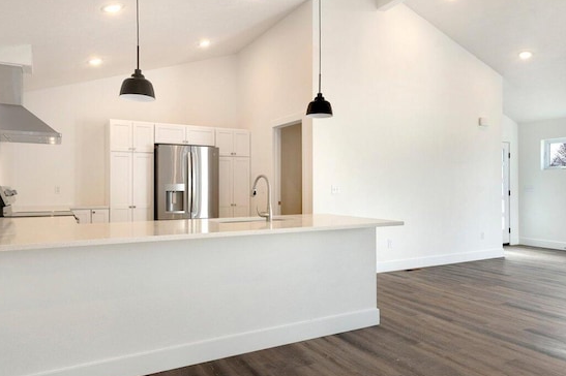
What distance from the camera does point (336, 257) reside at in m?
3.20

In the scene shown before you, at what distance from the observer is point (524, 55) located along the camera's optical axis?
592 centimetres

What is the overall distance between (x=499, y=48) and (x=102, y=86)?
19.6ft

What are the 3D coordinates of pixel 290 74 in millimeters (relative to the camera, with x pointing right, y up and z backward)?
(94, 1517, -5253)

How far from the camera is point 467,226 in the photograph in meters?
6.15

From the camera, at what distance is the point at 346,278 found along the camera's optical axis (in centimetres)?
325

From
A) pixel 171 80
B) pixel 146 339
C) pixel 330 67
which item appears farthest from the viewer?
pixel 171 80

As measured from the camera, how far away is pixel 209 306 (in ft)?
8.75

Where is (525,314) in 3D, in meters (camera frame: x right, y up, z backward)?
(2.22, -1.16, -3.66)

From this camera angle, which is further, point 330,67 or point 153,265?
point 330,67

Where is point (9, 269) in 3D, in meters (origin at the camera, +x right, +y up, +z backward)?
(-1.50, -0.45, -2.09)

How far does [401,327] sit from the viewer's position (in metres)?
3.28

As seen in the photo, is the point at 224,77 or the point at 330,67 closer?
the point at 330,67

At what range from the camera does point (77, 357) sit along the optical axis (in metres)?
2.25

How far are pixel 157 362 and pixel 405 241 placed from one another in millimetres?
4000

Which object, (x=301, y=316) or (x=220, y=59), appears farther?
(x=220, y=59)

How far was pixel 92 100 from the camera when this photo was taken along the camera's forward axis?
586cm

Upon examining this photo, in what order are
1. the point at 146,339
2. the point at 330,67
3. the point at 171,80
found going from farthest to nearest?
the point at 171,80
the point at 330,67
the point at 146,339

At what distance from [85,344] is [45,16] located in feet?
8.42

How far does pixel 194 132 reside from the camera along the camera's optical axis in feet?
19.5

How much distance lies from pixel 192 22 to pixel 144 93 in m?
2.20

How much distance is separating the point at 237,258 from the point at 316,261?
0.68 meters

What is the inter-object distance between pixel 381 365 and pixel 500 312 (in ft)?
5.82
